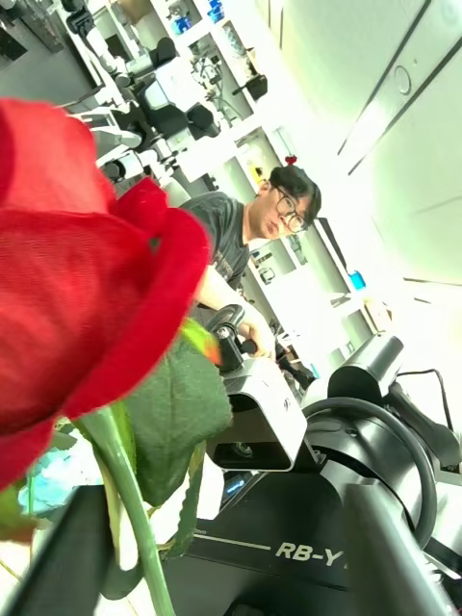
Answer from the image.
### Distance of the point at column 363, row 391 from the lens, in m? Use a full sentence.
The point at column 363, row 391 lies at roughly 0.233 m from the camera.

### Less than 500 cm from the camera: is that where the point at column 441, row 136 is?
Yep

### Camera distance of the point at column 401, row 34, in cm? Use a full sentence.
Looking through the camera, the point at column 401, row 34 is about 288.0 cm away.

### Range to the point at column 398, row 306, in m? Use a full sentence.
Seen from the camera, the point at column 398, row 306 lies at a depth of 5.511 m.

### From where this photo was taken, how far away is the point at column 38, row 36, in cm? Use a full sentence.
The camera sees the point at column 38, row 36 at a depth of 404.0 cm.

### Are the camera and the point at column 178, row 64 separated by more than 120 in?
Nope

